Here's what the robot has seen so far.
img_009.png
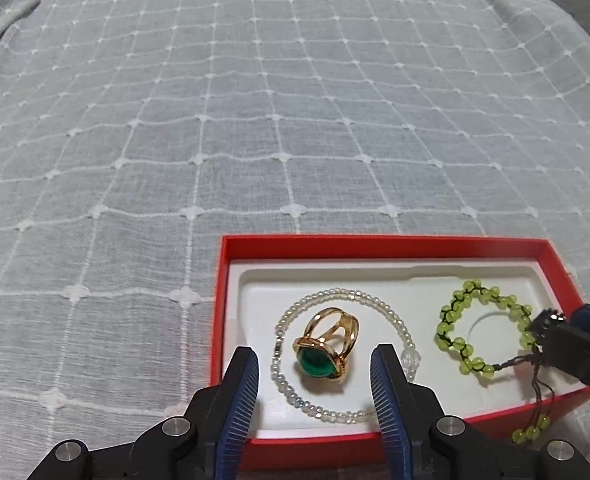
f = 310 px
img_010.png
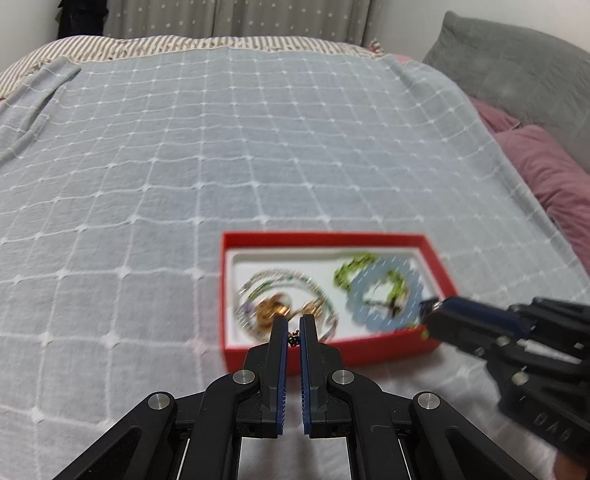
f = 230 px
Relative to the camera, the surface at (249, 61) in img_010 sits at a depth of 602 mm.
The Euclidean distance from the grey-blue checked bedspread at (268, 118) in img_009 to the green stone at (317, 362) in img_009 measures 276 mm.
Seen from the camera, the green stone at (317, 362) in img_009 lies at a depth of 130 mm.
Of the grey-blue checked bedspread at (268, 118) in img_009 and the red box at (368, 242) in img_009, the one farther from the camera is the grey-blue checked bedspread.
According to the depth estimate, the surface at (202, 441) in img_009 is 72 mm from the camera.
